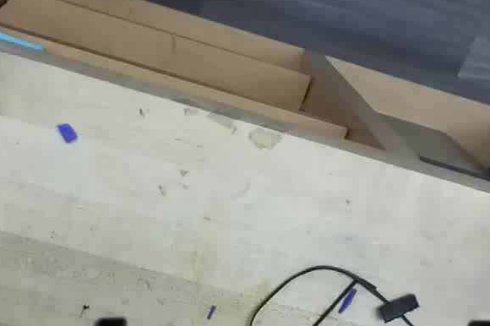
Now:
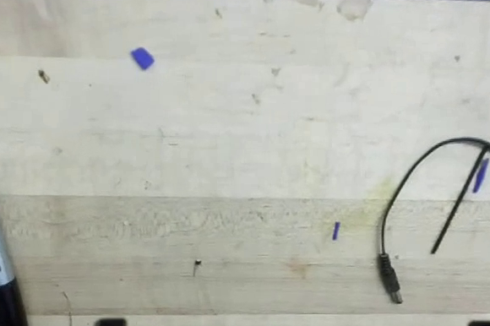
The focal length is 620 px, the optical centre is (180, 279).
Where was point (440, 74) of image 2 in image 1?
[329, 211]
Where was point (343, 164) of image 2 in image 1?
[228, 261]
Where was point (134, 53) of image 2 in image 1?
[61, 127]
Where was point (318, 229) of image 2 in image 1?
[196, 307]
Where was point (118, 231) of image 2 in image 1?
[21, 265]
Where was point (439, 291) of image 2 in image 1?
out of view
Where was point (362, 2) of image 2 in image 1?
[272, 136]
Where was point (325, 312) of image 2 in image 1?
out of view
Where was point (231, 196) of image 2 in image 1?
[125, 262]
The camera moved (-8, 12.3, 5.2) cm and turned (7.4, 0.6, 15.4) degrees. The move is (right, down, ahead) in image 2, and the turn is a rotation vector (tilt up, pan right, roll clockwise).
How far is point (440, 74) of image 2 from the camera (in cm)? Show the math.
Match in image 1: (329, 211)
Lens distortion: small
With the camera's turn undone = (329, 211) rotated by (-7.4, -0.6, -15.4) degrees = (308, 255)
Shift in y = 255 − 74 = 181 px
Pixels from centre = 255 − 279 = -24 px
Depth = (focal length × move down − pixels from centre × move ahead) / shift = (620 × 12.3 − (-24) × 5.2) / 181 = (7626 − (-124.8)) / 181 = 7750.8 / 181 = 42.8 cm
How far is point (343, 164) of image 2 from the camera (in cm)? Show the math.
Match in image 1: (228, 261)
Lens distortion: small
With the camera's turn undone = (228, 261) rotated by (-7.4, -0.6, -15.4) degrees = (226, 329)
Shift in y = 329 − 164 = 165 px
Pixels from centre = 329 − 279 = 50 px
Depth = (focal length × move down − pixels from centre × move ahead) / shift = (620 × 12.3 − 50 × 5.2) / 165 = (7626 − 260) / 165 = 7366 / 165 = 44.6 cm
